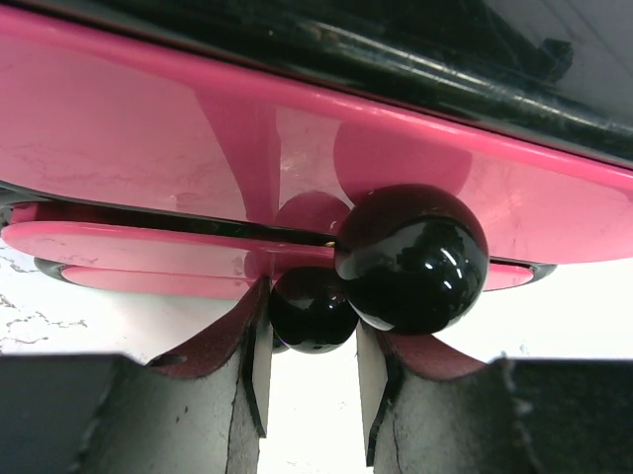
the surface at 2,162 distance to camera: 2.8 inches
Euclidean the surface at 409,373–the larger knob at 410,257: 0.8 inches
the larger knob at 410,257 distance from viewpoint: 2.8 inches
